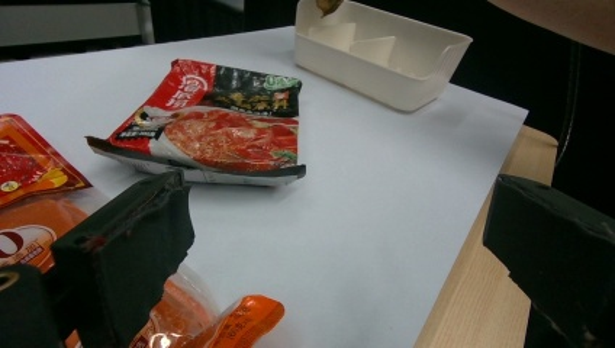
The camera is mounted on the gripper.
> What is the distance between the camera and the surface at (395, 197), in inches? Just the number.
10.8
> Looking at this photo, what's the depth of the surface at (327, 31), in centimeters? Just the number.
49.4
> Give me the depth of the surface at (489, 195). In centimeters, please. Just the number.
30.6
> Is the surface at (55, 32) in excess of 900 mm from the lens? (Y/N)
Y
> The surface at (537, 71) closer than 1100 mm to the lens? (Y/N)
Y
